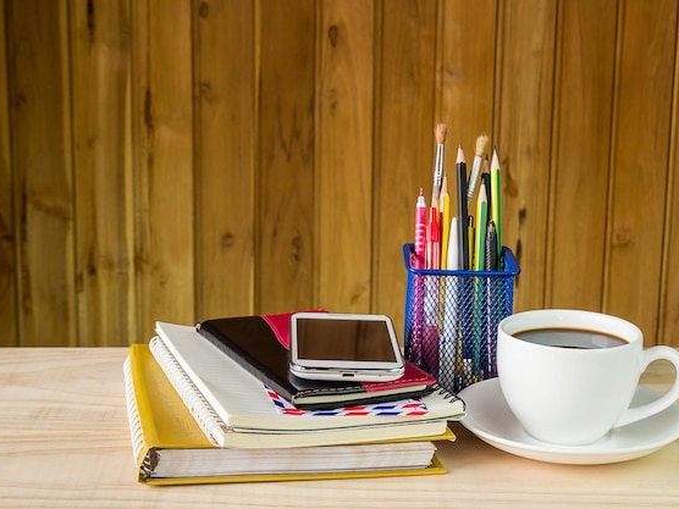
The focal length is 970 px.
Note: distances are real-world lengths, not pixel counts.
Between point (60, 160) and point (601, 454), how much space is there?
4.69 feet

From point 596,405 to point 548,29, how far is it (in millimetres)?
1333

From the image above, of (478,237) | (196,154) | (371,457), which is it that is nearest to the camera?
(371,457)

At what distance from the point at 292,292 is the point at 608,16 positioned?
0.84 metres

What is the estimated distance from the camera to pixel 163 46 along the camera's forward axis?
6.23ft

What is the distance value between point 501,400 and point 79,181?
1272 mm

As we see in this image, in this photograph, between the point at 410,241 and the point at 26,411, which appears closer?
the point at 26,411

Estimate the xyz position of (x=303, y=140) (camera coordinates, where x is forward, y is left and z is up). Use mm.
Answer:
(1946, 72, 227)

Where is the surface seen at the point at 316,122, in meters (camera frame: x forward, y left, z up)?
(1.94, 0.05, 0.26)

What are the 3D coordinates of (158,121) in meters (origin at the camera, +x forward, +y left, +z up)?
(1.92, 0.36, 0.26)

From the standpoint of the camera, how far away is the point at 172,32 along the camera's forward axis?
189 centimetres

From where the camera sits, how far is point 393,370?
786 millimetres

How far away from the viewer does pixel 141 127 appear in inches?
75.6

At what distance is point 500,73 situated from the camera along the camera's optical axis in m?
1.95

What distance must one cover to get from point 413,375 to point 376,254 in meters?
1.18

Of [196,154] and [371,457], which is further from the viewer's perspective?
[196,154]

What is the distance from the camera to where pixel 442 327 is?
93 cm

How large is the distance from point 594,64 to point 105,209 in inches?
40.3

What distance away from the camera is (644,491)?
2.39 feet

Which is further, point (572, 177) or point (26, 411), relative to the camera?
point (572, 177)

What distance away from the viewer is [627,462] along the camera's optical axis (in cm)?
78

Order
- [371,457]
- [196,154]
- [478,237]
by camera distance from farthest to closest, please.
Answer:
1. [196,154]
2. [478,237]
3. [371,457]

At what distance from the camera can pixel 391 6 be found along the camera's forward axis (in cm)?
192
